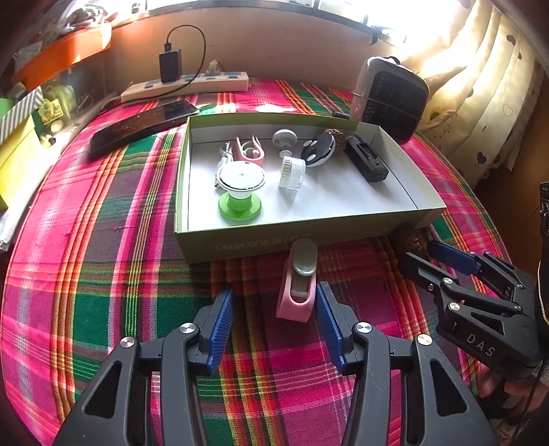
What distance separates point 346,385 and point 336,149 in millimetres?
221

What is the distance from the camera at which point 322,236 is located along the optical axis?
13.9cm

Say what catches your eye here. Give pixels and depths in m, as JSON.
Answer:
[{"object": "dark phone", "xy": [140, 125], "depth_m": 0.210}, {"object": "charger", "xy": [170, 66], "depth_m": 0.265}, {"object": "green box", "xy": [260, 242], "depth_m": 0.128}]

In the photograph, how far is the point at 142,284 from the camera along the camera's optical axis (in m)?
0.119

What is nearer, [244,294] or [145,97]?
[244,294]

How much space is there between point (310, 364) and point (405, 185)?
22.1cm

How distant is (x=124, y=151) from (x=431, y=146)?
58.3 centimetres

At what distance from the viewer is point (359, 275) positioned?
14.7cm

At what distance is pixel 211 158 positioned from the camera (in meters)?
0.193

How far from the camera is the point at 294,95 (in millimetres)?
351

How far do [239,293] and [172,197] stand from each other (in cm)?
10.0

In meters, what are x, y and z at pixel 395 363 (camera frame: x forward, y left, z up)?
(0.062, -0.048, -0.052)

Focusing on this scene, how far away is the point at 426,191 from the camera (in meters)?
0.183

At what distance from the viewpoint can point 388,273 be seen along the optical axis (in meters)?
0.151

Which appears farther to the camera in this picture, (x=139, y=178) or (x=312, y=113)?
(x=312, y=113)

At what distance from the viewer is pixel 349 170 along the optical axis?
0.217 metres

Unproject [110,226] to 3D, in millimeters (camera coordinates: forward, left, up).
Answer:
(138, 137, 5)

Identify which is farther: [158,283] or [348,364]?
[158,283]
